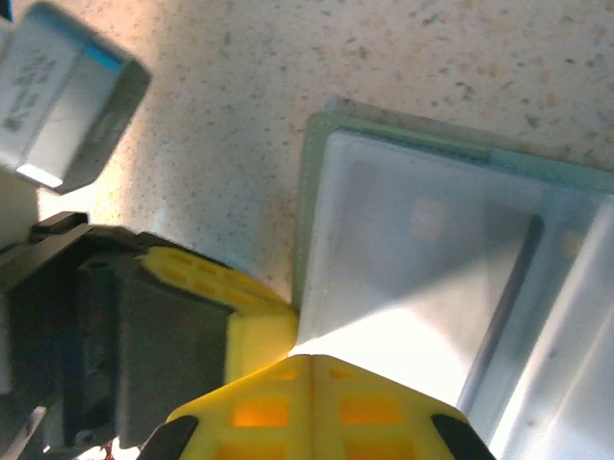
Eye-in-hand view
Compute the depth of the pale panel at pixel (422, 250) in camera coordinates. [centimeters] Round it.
Roughly 10 cm from the viewpoint.
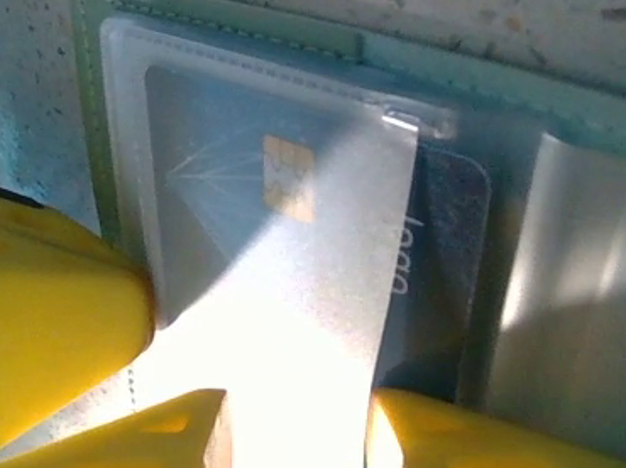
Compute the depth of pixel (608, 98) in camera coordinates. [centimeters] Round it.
Roughly 6 cm from the viewpoint.
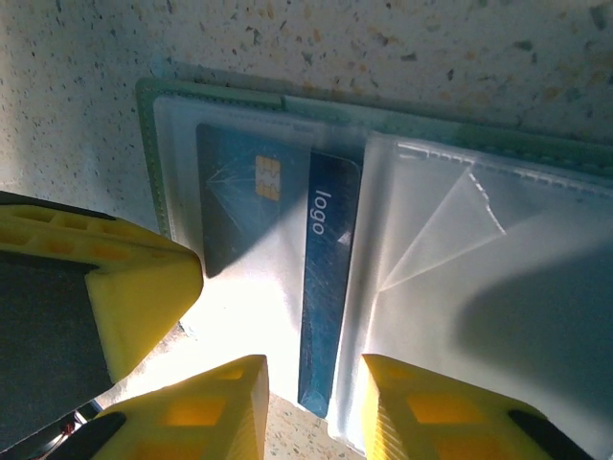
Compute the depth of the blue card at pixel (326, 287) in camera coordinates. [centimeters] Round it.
Roughly 11 cm from the viewpoint.
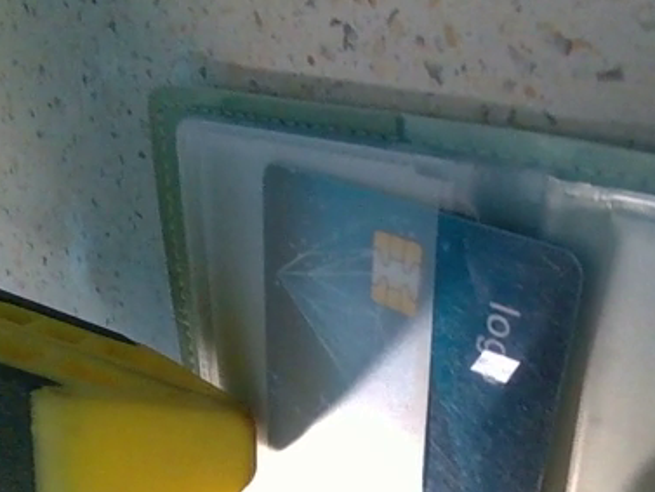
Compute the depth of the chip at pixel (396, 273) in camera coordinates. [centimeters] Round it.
Roughly 10 cm from the viewpoint.
